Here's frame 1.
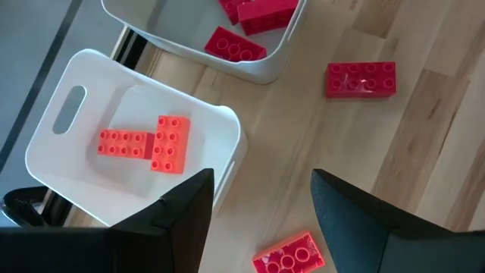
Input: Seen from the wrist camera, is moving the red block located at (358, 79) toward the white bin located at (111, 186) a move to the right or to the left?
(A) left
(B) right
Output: (A)
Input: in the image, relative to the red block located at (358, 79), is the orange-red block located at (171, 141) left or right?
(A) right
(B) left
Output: (B)
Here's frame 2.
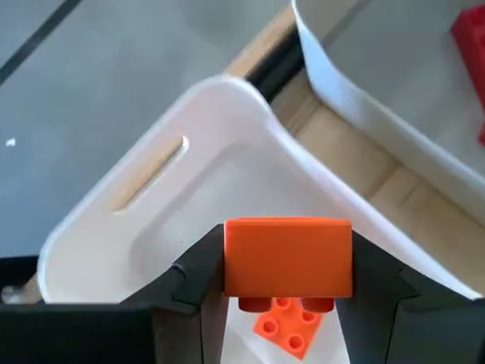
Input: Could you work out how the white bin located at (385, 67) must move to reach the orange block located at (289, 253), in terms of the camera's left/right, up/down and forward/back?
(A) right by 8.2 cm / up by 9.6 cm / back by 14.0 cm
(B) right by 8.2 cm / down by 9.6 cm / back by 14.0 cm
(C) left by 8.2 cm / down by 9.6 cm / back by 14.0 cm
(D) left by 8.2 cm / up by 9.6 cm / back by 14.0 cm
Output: (C)
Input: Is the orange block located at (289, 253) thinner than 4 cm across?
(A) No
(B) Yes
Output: (B)
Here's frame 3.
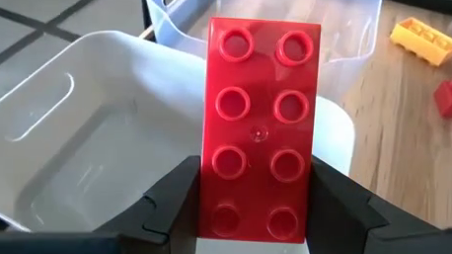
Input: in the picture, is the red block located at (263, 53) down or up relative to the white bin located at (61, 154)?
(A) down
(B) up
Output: (B)
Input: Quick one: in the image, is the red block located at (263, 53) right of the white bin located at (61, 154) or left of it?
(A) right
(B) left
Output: (A)
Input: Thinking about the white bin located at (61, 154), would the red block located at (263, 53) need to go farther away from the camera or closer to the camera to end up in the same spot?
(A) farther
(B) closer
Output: (A)
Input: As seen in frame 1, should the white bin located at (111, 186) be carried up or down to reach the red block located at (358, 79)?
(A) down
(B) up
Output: (B)
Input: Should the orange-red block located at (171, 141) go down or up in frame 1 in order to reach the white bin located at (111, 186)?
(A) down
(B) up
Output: (A)
